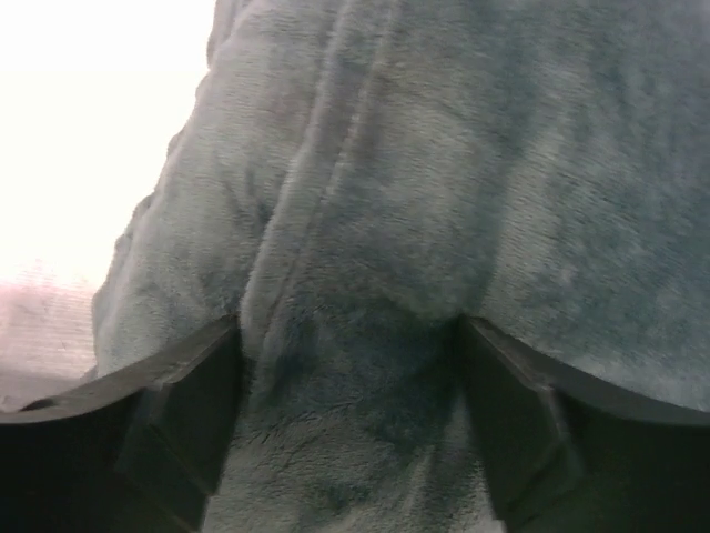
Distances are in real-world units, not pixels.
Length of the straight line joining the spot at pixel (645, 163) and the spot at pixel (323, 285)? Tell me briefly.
Approximately 11.8 centimetres.
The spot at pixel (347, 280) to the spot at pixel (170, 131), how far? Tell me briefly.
Estimated: 17.2 centimetres.
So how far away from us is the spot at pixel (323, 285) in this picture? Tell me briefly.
About 14.1 centimetres.
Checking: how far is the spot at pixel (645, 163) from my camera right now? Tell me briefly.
Estimated at 14.9 centimetres.
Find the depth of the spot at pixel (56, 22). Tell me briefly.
22.9 centimetres.
